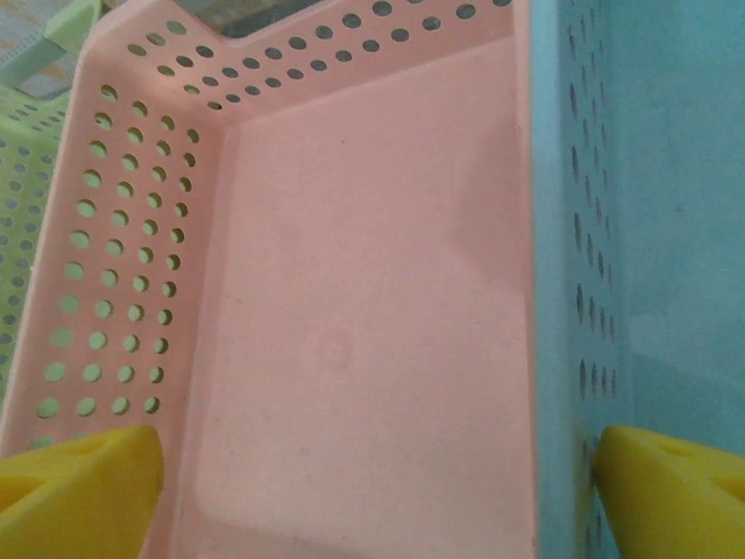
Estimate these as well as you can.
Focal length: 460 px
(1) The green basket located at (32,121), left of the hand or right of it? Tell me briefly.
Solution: I'm going with left.
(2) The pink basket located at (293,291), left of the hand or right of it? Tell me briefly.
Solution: I'm going with left.
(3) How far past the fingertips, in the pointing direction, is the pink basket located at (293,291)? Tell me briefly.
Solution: 110 mm along the approach axis.
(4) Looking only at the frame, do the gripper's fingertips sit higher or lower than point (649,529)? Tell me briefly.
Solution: In the frame, the gripper's fingertips appear higher than point (649,529).
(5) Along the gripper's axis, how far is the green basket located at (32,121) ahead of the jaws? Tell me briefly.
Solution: The green basket located at (32,121) is 290 mm ahead.
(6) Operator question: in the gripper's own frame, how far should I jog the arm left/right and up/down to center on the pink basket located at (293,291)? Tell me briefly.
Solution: You'd move 37 mm to the left and 22 mm down.
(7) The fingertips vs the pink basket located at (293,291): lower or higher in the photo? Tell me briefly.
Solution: The fingertips are lower in the photo.
